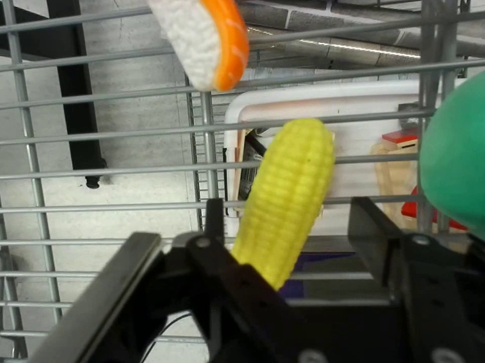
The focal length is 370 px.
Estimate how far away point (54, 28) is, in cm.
75.3
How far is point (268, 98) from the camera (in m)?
0.572
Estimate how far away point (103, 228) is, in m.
1.004
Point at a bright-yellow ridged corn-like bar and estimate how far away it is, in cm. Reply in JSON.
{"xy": [284, 201], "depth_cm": 15.2}
